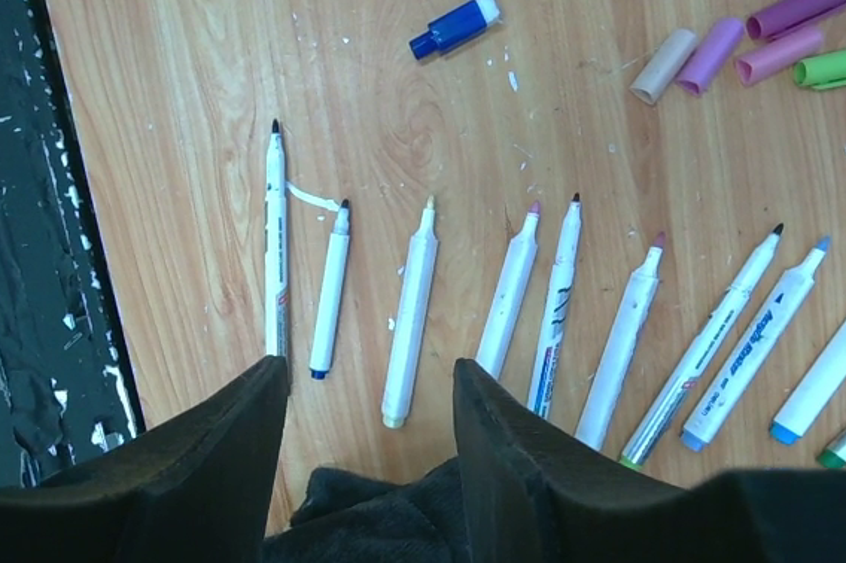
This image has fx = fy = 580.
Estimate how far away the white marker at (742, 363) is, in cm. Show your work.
Real size: about 11.1 cm
Opposite edges: (689, 445), (825, 237)
Apparent size = sqrt((825 - 689)^2 + (445 - 237)^2) = 249 px
Depth = focal length * real size / apparent size = 580 * 11.1 / 249 = 25.9 cm
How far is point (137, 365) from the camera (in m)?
0.298
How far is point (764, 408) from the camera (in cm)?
27.3
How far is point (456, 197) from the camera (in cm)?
27.1
